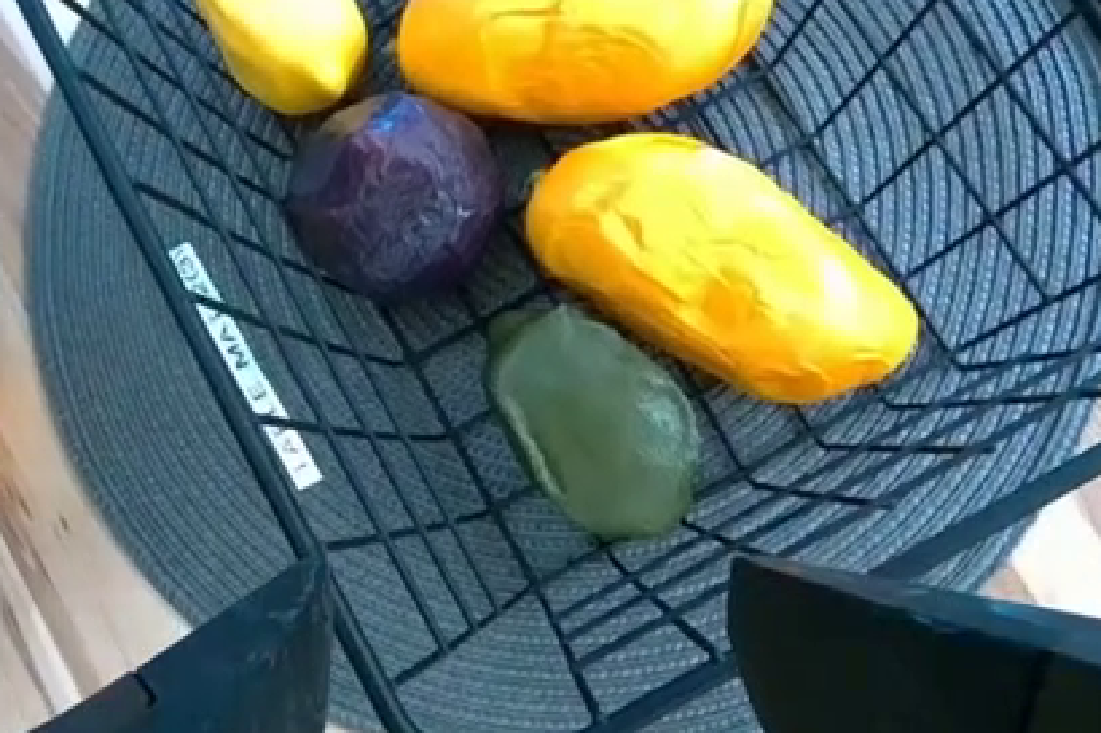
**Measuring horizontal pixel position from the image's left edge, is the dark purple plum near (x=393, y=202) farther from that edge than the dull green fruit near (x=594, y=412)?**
no

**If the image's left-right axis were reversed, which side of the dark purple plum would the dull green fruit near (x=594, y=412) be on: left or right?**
left

